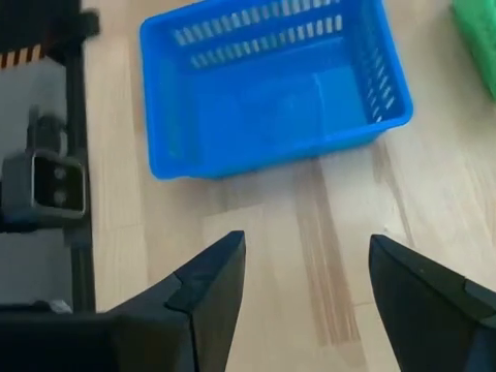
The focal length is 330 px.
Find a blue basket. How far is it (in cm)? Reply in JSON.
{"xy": [275, 88], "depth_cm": 25.3}
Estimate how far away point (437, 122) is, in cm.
22.9
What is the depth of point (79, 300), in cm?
24.8
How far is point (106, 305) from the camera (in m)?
0.244
